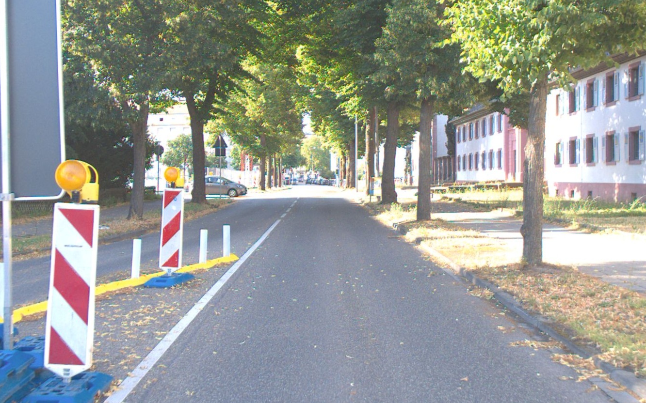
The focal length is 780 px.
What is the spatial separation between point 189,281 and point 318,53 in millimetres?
29180

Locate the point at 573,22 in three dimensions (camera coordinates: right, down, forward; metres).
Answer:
(3.25, -2.21, 9.98)

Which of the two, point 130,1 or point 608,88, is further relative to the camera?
point 608,88

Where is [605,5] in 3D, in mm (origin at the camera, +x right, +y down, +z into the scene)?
(3651, -2418, 9923)

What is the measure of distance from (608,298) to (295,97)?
60.9m

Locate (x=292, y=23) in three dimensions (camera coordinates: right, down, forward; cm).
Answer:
(-134, -742, 3397)

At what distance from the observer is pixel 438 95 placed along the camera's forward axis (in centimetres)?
2137

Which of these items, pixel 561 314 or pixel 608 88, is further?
pixel 608 88

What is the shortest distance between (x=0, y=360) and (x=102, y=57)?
1663cm

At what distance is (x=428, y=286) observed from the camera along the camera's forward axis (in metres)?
11.1

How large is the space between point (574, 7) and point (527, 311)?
4201 mm

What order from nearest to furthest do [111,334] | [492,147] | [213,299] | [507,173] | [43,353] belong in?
[43,353] → [111,334] → [213,299] → [507,173] → [492,147]

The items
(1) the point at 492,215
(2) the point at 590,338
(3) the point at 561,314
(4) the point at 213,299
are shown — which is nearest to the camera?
(2) the point at 590,338

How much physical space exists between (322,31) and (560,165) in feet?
63.2

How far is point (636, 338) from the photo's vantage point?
6.98 metres

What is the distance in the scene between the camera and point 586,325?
7521 mm

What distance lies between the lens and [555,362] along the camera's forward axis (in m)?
6.51

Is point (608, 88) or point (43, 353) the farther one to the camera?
point (608, 88)

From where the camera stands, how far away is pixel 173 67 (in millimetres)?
21635

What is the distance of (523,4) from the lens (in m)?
10.8

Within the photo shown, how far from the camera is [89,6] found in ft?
65.0

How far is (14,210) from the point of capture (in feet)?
18.0

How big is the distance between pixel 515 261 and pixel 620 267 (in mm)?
1609
